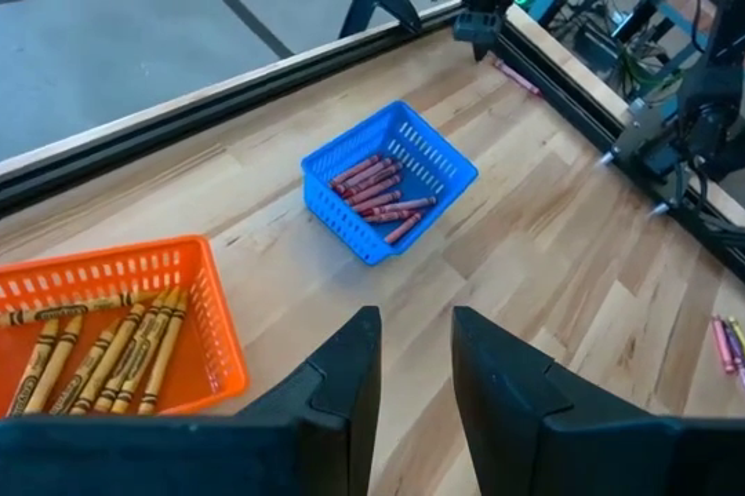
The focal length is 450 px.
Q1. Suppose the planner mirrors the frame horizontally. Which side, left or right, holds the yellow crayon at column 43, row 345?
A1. Right

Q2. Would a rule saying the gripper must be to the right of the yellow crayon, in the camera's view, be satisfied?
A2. Yes

